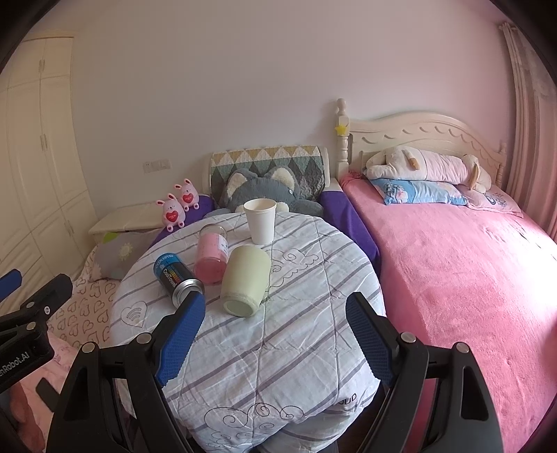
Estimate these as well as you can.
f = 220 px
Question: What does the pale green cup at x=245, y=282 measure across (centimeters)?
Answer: approx. 7.6 centimeters

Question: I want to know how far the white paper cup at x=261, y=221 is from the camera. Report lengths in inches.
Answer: approx. 18.6 inches

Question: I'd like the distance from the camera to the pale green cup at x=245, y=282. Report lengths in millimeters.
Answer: approx. 326 millimeters

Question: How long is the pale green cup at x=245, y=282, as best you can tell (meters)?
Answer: approx. 0.124 meters

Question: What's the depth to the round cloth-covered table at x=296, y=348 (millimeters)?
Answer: approx. 276 millimeters

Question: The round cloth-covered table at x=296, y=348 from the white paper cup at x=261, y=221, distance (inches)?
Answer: approx. 11.1 inches

